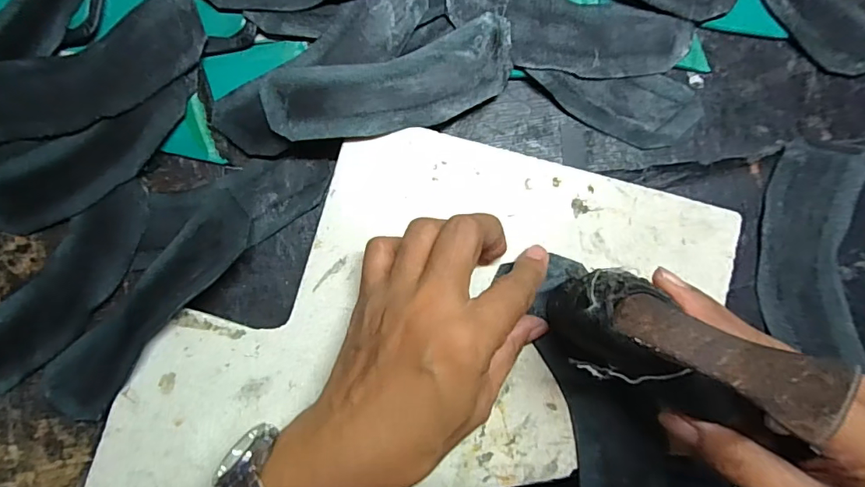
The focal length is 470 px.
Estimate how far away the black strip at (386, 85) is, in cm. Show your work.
Edges: (267, 121), (509, 58)
True span ≈ 14.8 cm
Span in the image = √((509 − 267)² + (121 − 58)²) = 250 px
Depth = focal length × true span / span in the image = 470 × 14.8 / 250 = 27.8 cm
